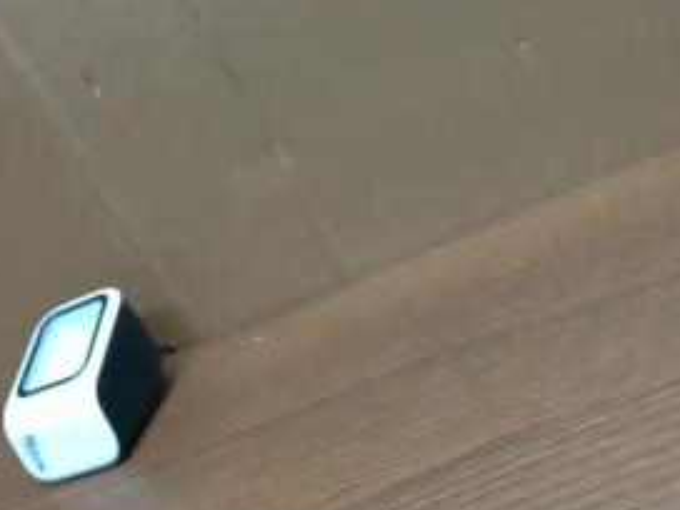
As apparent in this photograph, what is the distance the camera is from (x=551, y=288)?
0.495 meters

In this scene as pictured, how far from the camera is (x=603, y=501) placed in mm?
327

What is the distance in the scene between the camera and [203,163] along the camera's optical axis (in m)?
0.631

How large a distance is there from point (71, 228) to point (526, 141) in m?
0.370

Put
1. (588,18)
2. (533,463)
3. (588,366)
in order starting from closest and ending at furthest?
1. (533,463)
2. (588,366)
3. (588,18)

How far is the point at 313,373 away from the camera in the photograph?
55.4cm

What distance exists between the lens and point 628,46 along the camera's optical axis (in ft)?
1.794

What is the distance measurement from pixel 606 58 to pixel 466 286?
18.2cm

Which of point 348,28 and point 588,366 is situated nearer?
point 588,366

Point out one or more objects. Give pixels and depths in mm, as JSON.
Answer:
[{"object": "cardboard wall", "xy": [328, 31], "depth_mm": 572}]

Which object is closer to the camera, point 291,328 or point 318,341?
point 318,341

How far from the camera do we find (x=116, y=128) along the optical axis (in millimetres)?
628

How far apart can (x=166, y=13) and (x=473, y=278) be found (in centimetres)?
28.3

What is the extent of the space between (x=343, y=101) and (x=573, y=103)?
0.163m

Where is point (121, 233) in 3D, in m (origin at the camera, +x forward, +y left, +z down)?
(0.670, 0.177, -0.016)

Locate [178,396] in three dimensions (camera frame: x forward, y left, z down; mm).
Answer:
(630, 124, 110)

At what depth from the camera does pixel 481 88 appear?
22.61 inches

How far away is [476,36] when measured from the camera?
0.559 m
